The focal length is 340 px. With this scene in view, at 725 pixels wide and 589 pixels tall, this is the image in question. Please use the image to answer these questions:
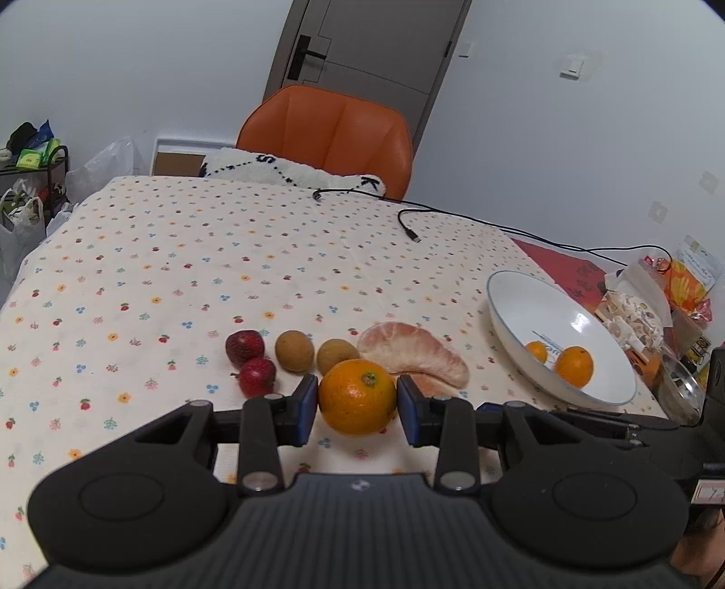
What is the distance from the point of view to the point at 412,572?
37 mm

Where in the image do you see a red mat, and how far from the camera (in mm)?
(562, 263), 655 mm

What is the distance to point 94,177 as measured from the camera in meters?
1.001

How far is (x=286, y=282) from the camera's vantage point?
28.1cm

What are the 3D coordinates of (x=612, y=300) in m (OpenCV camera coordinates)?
(0.419, -0.004, 0.449)

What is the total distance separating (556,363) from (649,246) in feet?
2.471

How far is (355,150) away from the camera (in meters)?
0.847

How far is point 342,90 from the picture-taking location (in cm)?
140.6

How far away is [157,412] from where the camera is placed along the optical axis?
151 millimetres

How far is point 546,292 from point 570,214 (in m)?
0.761

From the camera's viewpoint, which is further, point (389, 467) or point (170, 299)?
point (170, 299)

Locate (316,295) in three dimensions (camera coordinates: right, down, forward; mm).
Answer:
(-37, -7, 281)

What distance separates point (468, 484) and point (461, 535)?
16 mm

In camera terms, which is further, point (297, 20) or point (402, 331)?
point (297, 20)

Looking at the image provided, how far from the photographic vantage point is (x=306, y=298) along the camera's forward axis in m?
0.274

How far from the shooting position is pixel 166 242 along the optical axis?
0.276 metres

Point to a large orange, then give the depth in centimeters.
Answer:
[357,397], 13.1 centimeters

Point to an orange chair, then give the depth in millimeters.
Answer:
(326, 132), 837 millimeters

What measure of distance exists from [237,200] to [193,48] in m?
1.329

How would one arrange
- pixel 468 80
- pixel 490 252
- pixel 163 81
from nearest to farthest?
pixel 490 252
pixel 163 81
pixel 468 80
